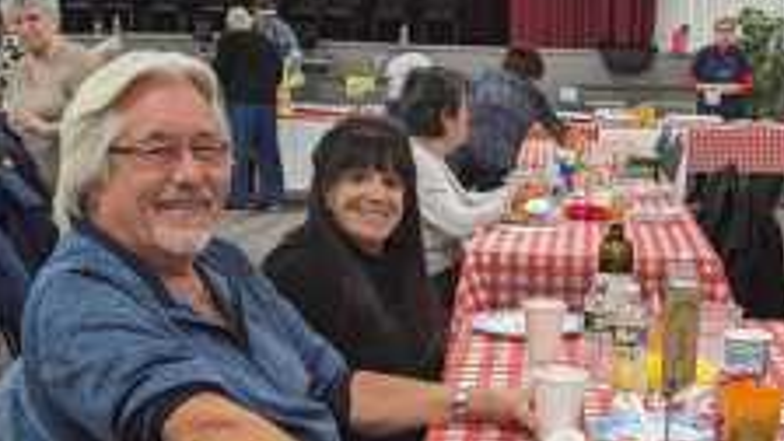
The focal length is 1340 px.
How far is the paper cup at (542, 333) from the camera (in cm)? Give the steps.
Opposite edges: (542, 297), (546, 366)
True span ≈ 11.0 cm
Apparent span = √((546 − 542)² + (366 − 297)²) = 69 px
Depth = focal length × true span / apparent span = 1340 × 11.0 / 69 = 213.6 cm
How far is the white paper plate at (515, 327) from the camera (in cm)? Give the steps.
Opposite edges: (472, 323), (582, 327)
True span ≈ 20.7 cm
Apparent span = √((582 − 472)² + (327 − 323)²) = 110 px
Depth = focal length × true span / apparent span = 1340 × 20.7 / 110 = 252.2 cm
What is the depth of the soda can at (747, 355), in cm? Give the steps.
Opposite edges: (747, 326), (747, 377)
True span ≈ 7.2 cm
Apparent span = 377 − 326 = 51 px
Depth = focal length × true span / apparent span = 1340 × 7.2 / 51 = 189.2 cm
